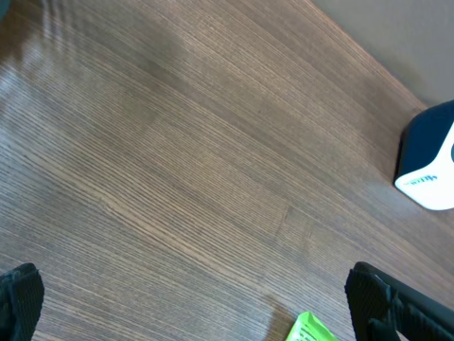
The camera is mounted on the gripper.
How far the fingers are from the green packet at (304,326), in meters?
0.226
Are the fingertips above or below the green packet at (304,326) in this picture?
above
